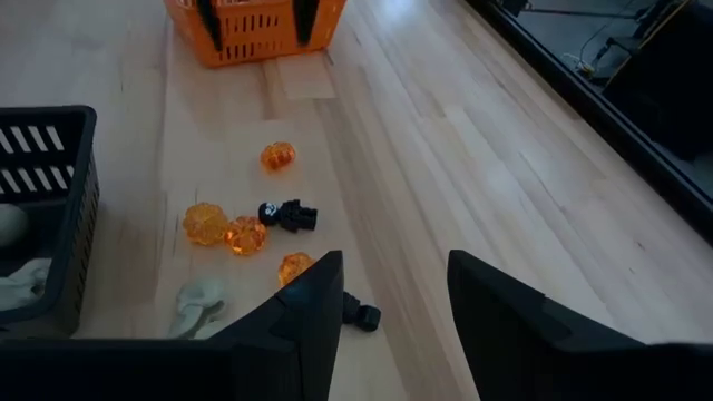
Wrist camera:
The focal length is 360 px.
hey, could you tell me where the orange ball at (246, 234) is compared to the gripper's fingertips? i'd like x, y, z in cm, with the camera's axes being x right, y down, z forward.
-7.4, -0.1, 9.3
